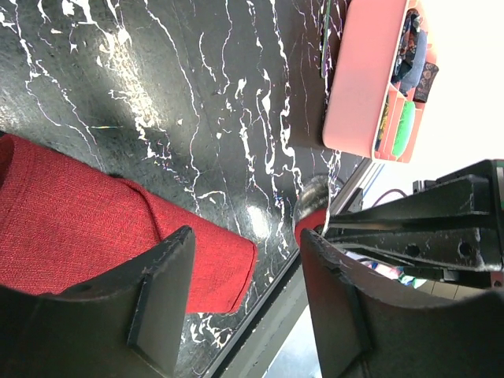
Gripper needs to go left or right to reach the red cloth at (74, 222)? left
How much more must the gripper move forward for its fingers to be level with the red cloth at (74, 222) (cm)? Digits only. 2.4
